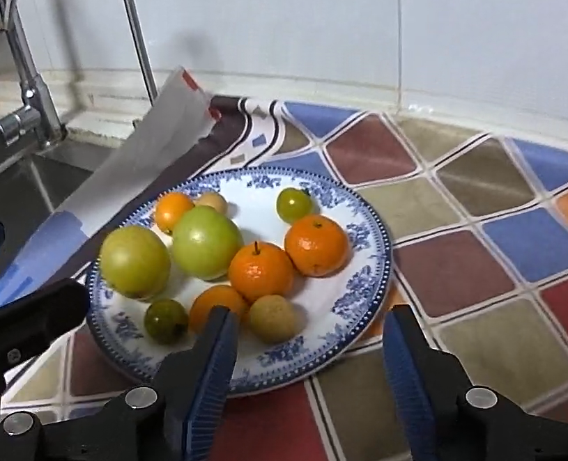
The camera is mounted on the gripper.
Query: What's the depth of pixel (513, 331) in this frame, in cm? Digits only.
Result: 22.9
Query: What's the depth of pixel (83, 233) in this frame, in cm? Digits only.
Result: 36.8
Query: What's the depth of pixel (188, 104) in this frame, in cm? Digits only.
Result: 42.3
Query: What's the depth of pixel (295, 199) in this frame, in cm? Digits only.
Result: 31.6
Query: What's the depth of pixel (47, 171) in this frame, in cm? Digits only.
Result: 50.8
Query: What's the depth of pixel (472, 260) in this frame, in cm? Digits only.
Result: 27.8
